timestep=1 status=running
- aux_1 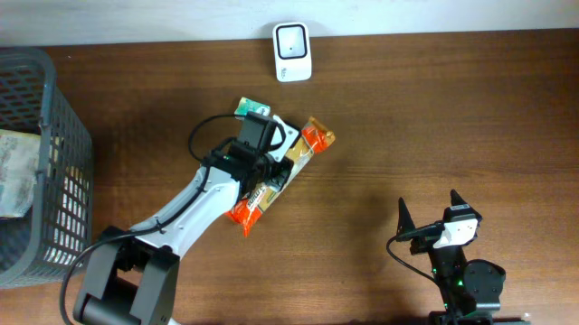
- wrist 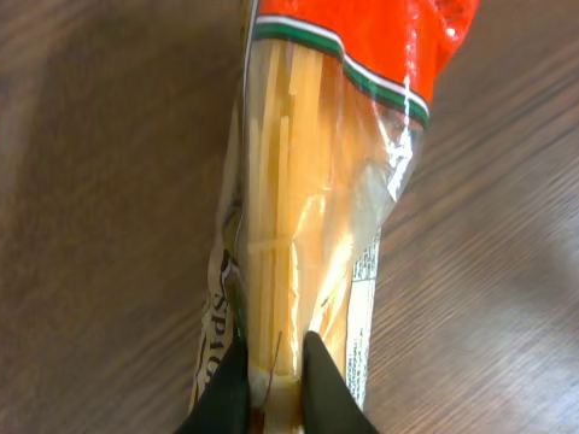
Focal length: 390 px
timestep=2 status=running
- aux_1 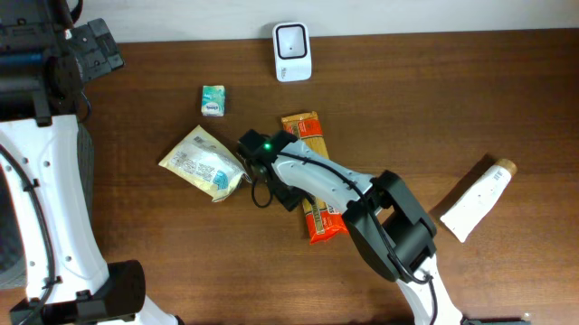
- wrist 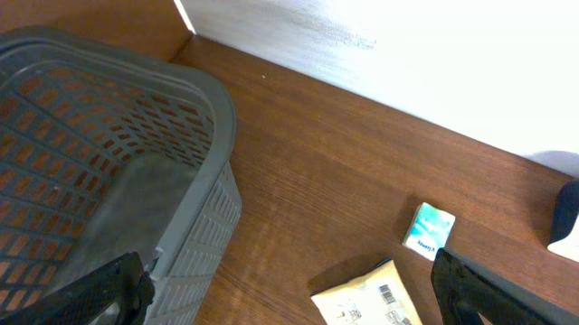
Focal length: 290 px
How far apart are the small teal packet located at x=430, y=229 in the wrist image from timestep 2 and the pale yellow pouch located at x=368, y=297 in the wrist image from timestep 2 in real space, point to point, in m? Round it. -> 0.14 meters
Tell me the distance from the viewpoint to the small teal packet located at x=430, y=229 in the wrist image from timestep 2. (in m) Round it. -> 0.45 meters
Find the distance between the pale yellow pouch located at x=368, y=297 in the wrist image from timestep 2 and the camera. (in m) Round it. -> 0.42 meters
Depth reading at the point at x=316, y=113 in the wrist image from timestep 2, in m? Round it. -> 0.58 meters
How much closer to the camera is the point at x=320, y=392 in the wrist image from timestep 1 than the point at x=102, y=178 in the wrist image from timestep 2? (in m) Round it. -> 0.42 meters
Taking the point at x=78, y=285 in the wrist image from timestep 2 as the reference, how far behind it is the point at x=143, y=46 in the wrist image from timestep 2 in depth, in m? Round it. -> 0.51 meters
